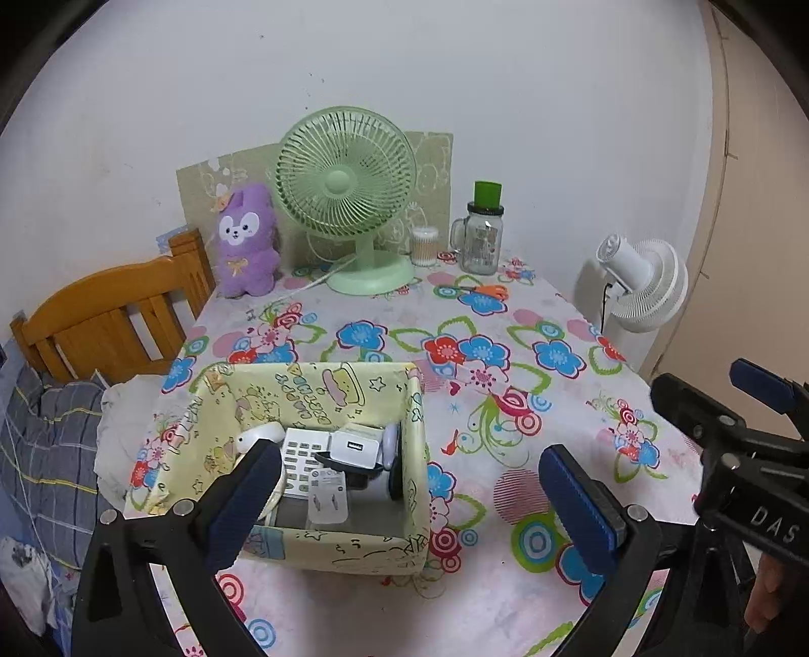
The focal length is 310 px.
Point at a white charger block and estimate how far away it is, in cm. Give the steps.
Pixel: (349, 448)
Edge pixels: (330, 443), (380, 456)
Span in the image = √((380 - 330)² + (456 - 443)²) = 52 px
Actual span ≈ 4.3 cm
Distance from the camera = focal length × actual span / span in the image = 310 × 4.3 / 52 = 25.6 cm
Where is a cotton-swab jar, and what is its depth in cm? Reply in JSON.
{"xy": [422, 236], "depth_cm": 60.0}
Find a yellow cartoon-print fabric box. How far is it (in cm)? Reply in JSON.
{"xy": [307, 395], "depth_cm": 27.2}
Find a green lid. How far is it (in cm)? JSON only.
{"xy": [487, 192], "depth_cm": 50.7}
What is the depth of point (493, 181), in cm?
61.8
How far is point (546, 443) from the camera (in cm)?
30.1
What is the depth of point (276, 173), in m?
0.38
